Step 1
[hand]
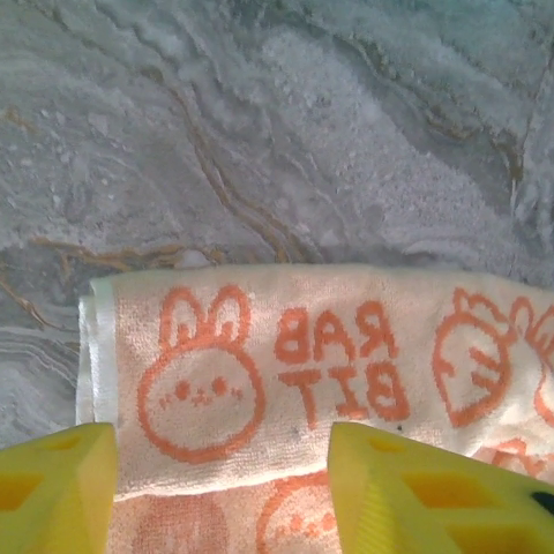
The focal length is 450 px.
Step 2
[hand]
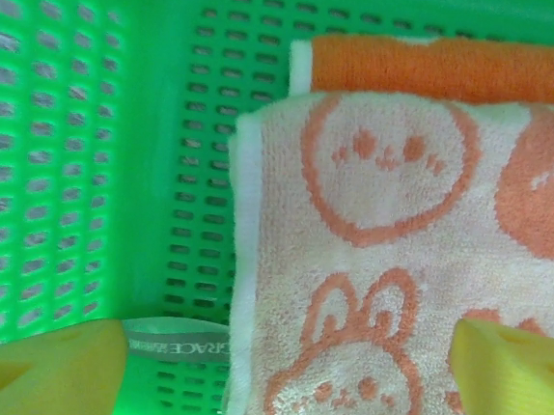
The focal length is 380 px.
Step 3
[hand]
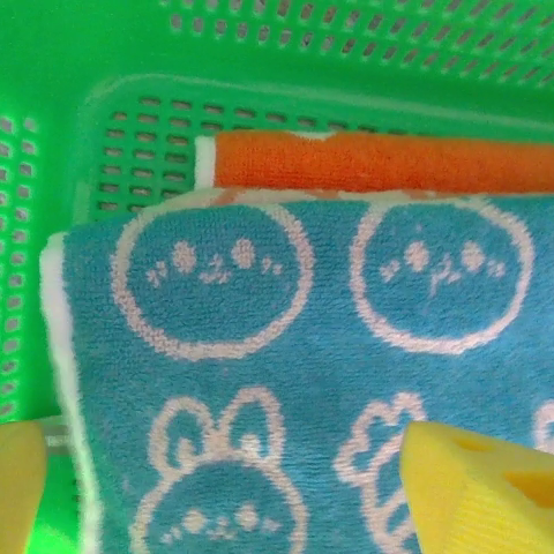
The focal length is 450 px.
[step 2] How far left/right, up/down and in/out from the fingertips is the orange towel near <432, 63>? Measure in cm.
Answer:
right by 4.5 cm, up by 5.9 cm and forward by 5.6 cm
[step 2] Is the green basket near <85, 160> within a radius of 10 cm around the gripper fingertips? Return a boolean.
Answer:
true
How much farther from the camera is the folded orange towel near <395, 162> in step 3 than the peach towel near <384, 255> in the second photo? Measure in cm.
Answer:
4.8 cm
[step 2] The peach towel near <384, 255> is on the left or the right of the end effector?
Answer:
right
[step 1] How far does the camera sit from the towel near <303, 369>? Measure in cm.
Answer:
around 18.3 cm
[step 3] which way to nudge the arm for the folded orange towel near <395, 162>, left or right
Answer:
right
